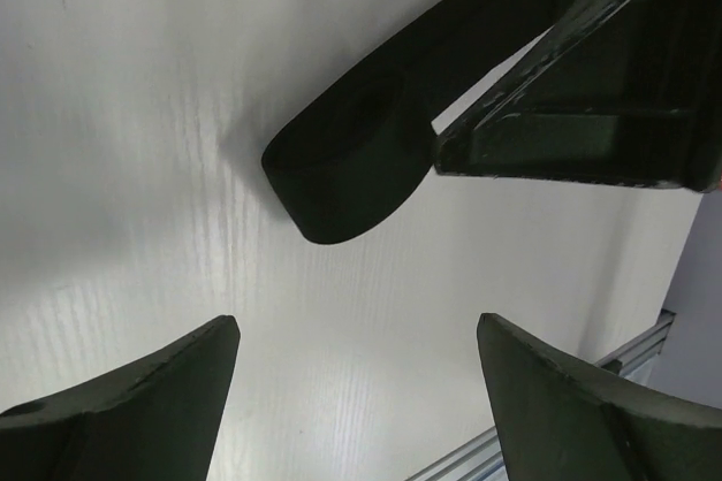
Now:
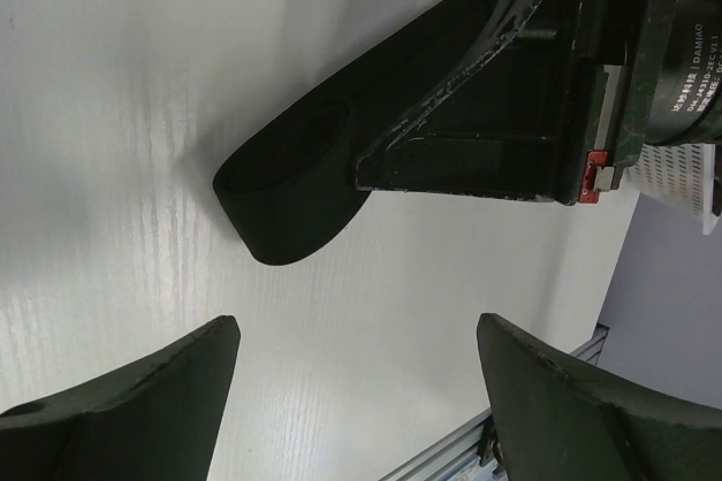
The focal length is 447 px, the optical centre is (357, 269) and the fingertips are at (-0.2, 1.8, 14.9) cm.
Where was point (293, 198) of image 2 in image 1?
[342, 174]
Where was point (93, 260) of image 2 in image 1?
[147, 241]
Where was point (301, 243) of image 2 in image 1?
[350, 222]
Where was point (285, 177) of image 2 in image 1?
[333, 153]
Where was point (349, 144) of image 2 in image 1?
[405, 116]
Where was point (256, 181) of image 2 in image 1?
[303, 157]
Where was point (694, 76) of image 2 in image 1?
out of view
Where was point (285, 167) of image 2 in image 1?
[333, 142]
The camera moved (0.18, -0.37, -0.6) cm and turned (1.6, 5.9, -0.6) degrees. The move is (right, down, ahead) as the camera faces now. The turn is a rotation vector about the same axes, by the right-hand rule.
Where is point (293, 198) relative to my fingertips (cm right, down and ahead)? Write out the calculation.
In image 1: (342, 174)
Lens distortion: small
Without the rotation = (342, 174) rotated by (-1.6, -5.9, 0.6) degrees = (297, 186)
Parallax in y = 186 - 198 = -12 px
Pixels from centre = 186 - 269 = -83 px
Depth = (focal length × move down - pixels from centre × move ahead) / parallax = (447 × (-0.37) - (-83) × (-0.6)) / (-12) = (-165.39 - 49.8) / (-12) = -215.19 / (-12) = 17.9 cm
Right of the camera = (x - centre x) × depth / focal length = (293 - 357) × 17.9 / 447 = -2.6 cm
Down from the camera = (y - centre y) × depth / focal length = (198 - 269) × 17.9 / 447 = -2.8 cm
From the fingertips = (right, down, depth) - fingertips = (-2.6, -2.8, 17.9) - (-0.2, 1.8, 14.9) = (-2.4, -4.6, 3.0) cm
Is that point where the fingertips would close? no
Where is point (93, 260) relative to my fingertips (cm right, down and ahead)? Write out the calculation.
In image 1: (147, 241)
Lens distortion: small, but the parallax is too slight for a reliable depth
Estimated depth ≈ 16.3 cm
Right of the camera = (x - centre x) × depth / focal length = (93 - 357) × 16.3 / 447 = -9.6 cm
Down from the camera = (y - centre y) × depth / focal length = (260 - 269) × 16.3 / 447 = -0.3 cm
From the fingertips = (right, down, depth) - fingertips = (-9.6, -0.3, 16.3) - (-0.2, 1.8, 14.9) = (-9.4, -2.1, 1.4) cm
Is that point where the fingertips would close? no
